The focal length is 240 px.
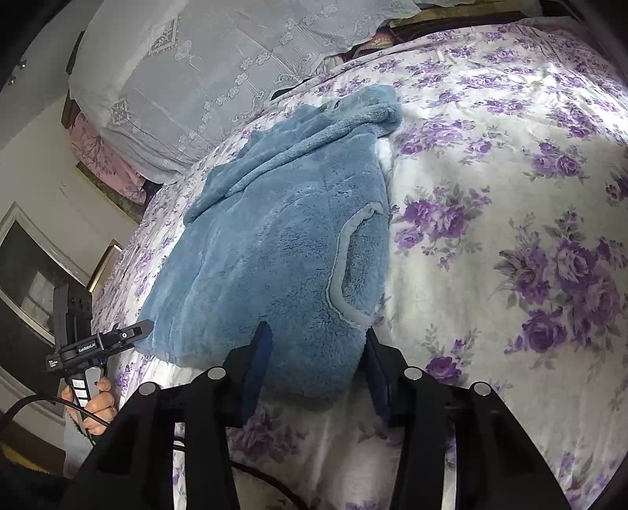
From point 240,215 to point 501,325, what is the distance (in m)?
0.237

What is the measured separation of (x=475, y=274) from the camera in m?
0.094

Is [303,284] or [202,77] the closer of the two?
[303,284]

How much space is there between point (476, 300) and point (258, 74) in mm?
888

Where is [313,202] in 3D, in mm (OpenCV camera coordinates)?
(-2, -47, 170)

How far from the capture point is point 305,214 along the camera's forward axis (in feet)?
0.539

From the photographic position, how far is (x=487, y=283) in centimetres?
8.8

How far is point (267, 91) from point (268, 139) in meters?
0.544

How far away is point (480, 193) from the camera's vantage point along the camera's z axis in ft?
0.361

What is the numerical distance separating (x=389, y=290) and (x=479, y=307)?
48 millimetres

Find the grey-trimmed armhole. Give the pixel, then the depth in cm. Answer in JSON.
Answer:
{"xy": [341, 270], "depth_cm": 12.3}

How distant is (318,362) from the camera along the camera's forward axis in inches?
4.05

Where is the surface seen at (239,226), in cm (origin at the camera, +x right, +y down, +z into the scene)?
(-7.4, -3.9, 22.4)

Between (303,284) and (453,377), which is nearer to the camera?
(453,377)

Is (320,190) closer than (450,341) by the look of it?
No

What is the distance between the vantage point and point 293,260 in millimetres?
144

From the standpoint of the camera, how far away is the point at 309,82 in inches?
19.81

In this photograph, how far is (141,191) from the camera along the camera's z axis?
4.120 feet
